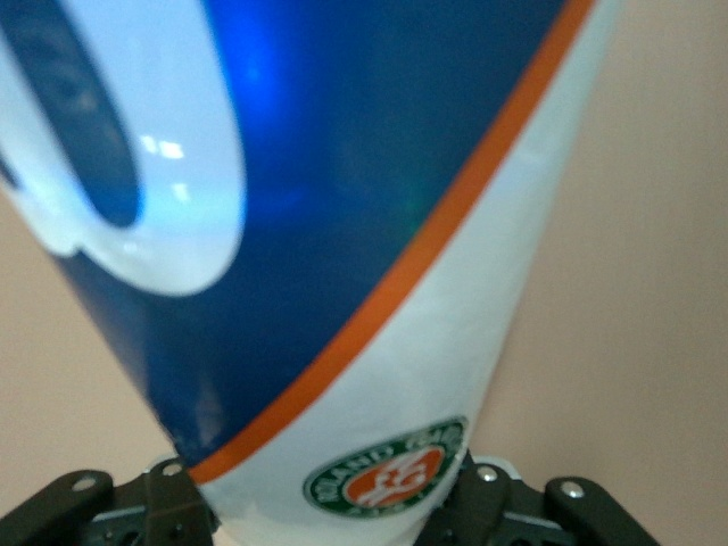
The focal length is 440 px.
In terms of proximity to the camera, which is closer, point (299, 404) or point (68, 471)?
point (299, 404)

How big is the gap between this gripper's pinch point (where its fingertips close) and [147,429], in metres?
0.107

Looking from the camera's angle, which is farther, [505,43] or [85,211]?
[505,43]

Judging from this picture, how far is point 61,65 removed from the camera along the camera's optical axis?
0.071 meters

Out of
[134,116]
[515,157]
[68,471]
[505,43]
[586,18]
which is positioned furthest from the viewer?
[68,471]

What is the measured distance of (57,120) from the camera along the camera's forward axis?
0.239 feet

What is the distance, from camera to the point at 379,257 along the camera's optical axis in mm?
71

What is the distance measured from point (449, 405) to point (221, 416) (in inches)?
1.73

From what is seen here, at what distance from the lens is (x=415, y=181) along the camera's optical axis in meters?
0.073

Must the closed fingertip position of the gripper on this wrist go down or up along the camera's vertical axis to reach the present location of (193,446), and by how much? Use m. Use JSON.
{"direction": "up", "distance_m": 0.031}

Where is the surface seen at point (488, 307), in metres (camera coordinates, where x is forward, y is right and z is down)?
(0.163, 0.045, 0.011)

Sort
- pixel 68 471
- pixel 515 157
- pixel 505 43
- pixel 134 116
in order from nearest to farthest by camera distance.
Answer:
pixel 134 116 < pixel 505 43 < pixel 515 157 < pixel 68 471

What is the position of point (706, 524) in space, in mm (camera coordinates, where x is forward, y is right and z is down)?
(173, 134, 98)

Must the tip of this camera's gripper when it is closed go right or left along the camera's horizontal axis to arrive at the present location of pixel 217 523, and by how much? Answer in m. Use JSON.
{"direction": "left", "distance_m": 0.025}

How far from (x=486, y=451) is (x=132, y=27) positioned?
188mm

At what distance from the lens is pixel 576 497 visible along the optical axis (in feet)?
0.331

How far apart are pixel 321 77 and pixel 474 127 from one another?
0.058m

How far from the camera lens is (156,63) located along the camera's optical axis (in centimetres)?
6.6

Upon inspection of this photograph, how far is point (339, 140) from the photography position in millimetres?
69

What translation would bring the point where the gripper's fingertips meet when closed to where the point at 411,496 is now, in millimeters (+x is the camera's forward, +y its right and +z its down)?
(-71, 20, -16)

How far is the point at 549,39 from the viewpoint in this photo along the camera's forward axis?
0.152 m

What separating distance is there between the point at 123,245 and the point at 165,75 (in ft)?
0.094

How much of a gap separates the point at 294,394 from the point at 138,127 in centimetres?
4.9

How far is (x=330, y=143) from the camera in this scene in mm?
68

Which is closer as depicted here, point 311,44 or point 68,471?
point 311,44

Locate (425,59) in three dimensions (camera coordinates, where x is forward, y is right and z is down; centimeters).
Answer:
(8.1, 1.1, -4.0)
